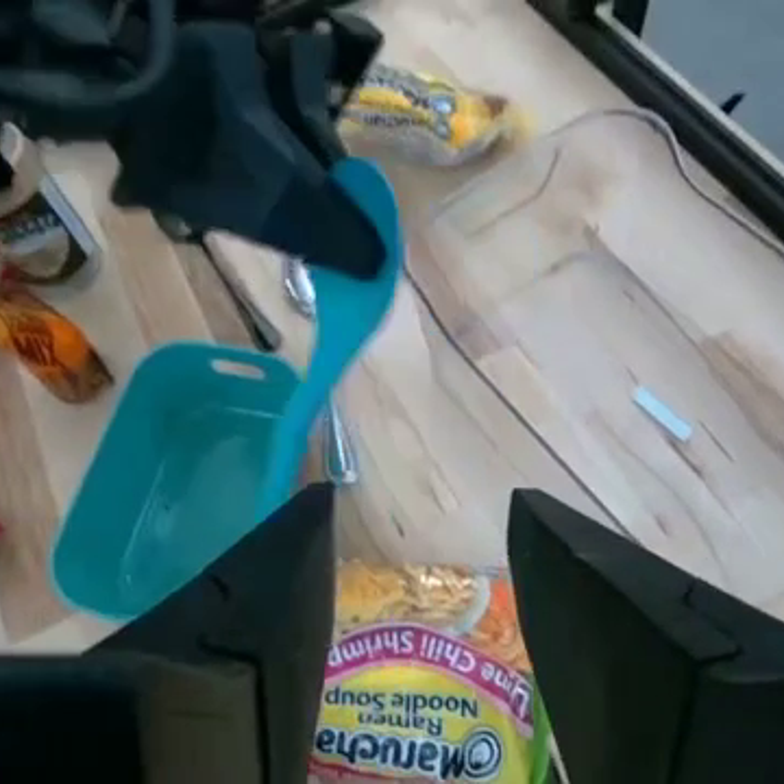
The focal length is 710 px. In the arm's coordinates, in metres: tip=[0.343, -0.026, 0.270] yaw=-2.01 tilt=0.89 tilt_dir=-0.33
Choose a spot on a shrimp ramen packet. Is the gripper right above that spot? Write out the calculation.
Shrimp ramen packet: pixel (423, 687)
Going straight down, the gripper lands at: (454, 702)
Error right in the image ≈ -0.013 m
Error up in the image ≈ 0.007 m
Image right, in the arm's axes = (cos(yaw), sin(yaw)) = (cos(-2.01), sin(-2.01)) = (-0.425, -0.905)
Image up, in the arm's axes = (-sin(yaw), cos(yaw)) = (0.905, -0.425)
Move = error right · image right + error up · image up = -0.013 · (-0.425, -0.905) + 0.007 · (0.905, -0.425) = (0.012, 0.009) m
New position = tip + move = (0.343, -0.026) + (0.012, 0.009) = (0.355, -0.017) m
Distance to move = √(0.012² + 0.009²) = 0.015 m
Lined up (within 0.02 m)? 0.015 < 0.02, so yes
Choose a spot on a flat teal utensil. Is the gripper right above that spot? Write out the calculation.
Flat teal utensil: pixel (332, 305)
Going straight down, the gripper lands at: (454, 702)
Error right in the image ≈ -0.027 m
Error up in the image ≈ 0.091 m
Image right, in the arm's axes = (cos(yaw), sin(yaw)) = (cos(-2.01), sin(-2.01)) = (-0.425, -0.905)
Image up, in the arm's axes = (-sin(yaw), cos(yaw)) = (0.905, -0.425)
Move = error right · image right + error up · image up = -0.027 · (-0.425, -0.905) + 0.091 · (0.905, -0.425) = (0.094, -0.014) m
New position = tip + move = (0.343, -0.026) + (0.094, -0.014) = (0.437, -0.040) m
Distance to move = √(0.094² + (-0.014)²) = 0.095 m
Lined up (within 0.02 m)? 0.095 ≥ 0.02, so no
